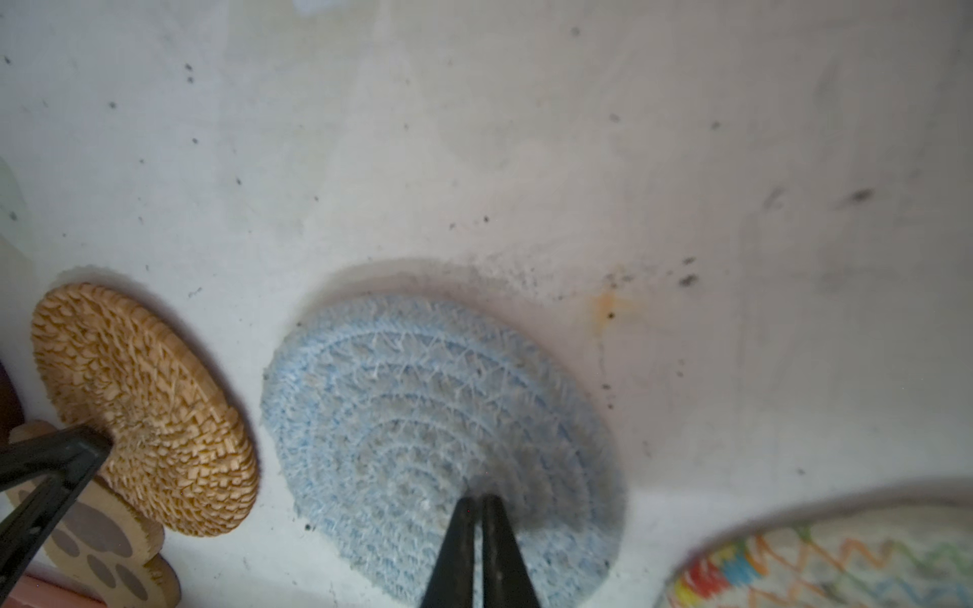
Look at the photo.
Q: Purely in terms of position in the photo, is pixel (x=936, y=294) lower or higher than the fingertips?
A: higher
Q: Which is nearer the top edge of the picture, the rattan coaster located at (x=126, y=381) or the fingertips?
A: the rattan coaster located at (x=126, y=381)
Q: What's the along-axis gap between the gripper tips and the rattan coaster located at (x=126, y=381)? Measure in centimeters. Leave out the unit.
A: 4
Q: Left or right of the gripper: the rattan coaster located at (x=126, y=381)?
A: left
